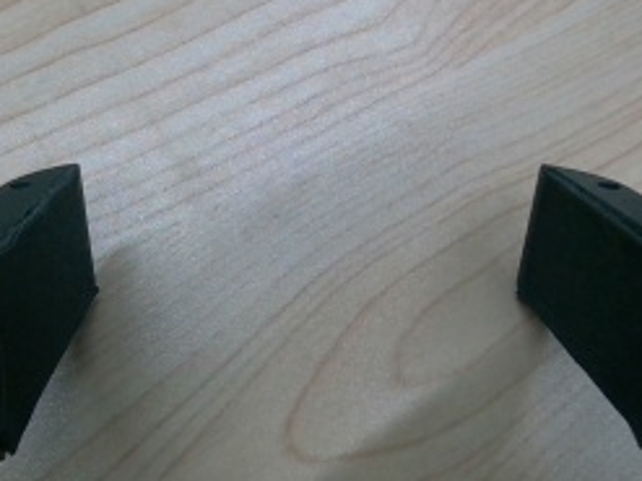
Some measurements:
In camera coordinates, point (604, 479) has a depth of 9.7 centimetres.
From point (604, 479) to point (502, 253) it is 4.1 centimetres.
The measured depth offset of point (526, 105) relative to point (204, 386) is 2.8 centimetres.
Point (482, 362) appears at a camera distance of 10.3 centimetres.
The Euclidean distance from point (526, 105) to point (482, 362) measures 5.7 centimetres.
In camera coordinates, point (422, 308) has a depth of 10.5 centimetres.
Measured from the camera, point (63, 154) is 10.8 centimetres away.
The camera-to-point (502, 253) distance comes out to 11.1 centimetres.
